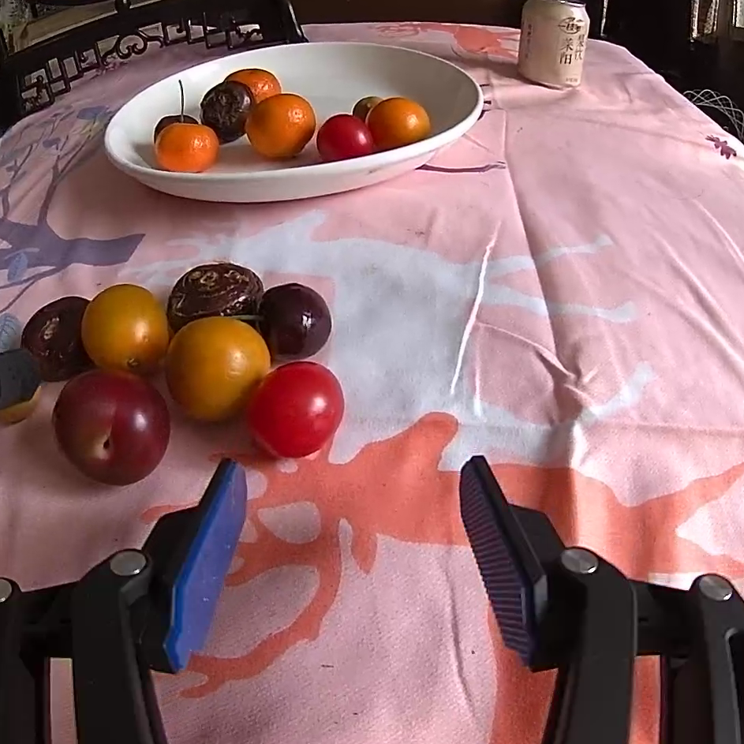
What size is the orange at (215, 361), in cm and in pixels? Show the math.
Real span ~ 3.6 cm
Edge pixels: (183, 410), (242, 321)
Apparent span = sqrt((242 - 183)**2 + (410 - 321)**2) = 107 px
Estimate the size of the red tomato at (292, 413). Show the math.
Real span ~ 3.2 cm
Edge pixels: (268, 451), (324, 367)
Apparent span = sqrt((324 - 268)**2 + (451 - 367)**2) = 101 px
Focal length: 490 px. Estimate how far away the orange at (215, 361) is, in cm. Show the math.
Depth = focal length * real span / apparent span = 490 * 3.6 / 107 = 16.5 cm
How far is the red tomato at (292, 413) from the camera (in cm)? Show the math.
Depth = focal length * real span / apparent span = 490 * 3.2 / 101 = 15.5 cm
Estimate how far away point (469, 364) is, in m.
0.18
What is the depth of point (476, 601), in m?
0.12
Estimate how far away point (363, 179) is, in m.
0.23
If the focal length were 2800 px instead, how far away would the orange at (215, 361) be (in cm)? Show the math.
Depth = focal length * real span / apparent span = 2800 * 3.6 / 107 = 94.2 cm
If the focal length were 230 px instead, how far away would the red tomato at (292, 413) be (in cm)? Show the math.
Depth = focal length * real span / apparent span = 230 * 3.2 / 101 = 7.3 cm
